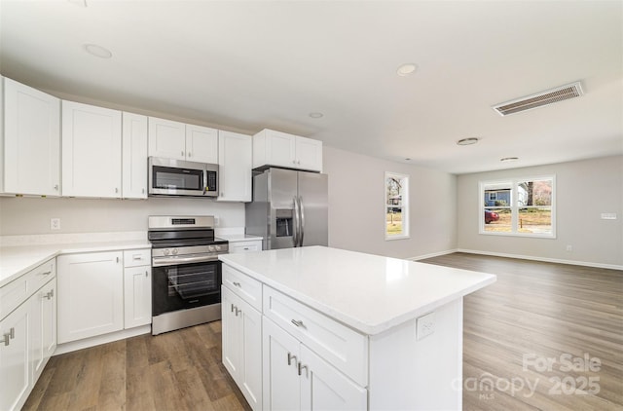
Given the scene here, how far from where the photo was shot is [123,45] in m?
1.92

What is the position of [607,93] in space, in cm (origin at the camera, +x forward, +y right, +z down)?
(264, 302, -113)

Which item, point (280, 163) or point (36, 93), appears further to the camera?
point (280, 163)

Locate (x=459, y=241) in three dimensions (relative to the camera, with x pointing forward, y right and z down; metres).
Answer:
(8.13, 4.65, 1.11)

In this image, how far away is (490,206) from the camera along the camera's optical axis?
755 centimetres

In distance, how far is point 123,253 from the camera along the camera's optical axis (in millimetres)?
2537

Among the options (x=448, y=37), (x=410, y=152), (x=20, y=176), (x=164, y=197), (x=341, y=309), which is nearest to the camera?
(x=341, y=309)

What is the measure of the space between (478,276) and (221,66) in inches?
94.8

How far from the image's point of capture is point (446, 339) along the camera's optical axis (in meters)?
1.21

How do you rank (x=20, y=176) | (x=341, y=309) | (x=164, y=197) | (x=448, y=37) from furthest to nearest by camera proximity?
(x=164, y=197)
(x=20, y=176)
(x=448, y=37)
(x=341, y=309)

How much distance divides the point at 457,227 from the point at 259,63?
316 inches

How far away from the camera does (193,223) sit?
3.22m

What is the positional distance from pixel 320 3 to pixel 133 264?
2759 mm

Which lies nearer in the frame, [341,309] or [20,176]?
[341,309]

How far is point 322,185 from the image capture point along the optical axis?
3.71 m

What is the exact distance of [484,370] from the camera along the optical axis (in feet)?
6.79

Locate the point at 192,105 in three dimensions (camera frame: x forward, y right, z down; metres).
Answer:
(2.98, -1.37, -1.14)

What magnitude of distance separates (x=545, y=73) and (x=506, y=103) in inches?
23.5

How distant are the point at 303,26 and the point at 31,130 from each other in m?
2.43

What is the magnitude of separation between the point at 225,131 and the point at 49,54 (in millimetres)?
1639

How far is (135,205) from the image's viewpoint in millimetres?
3068

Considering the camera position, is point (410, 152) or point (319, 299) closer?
point (319, 299)

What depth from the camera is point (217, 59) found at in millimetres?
2107
